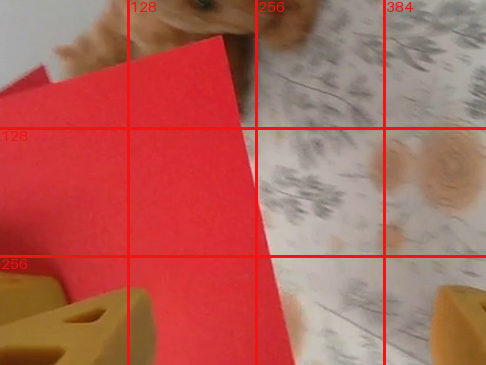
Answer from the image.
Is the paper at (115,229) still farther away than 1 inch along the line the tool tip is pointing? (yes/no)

yes

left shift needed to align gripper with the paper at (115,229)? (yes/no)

yes

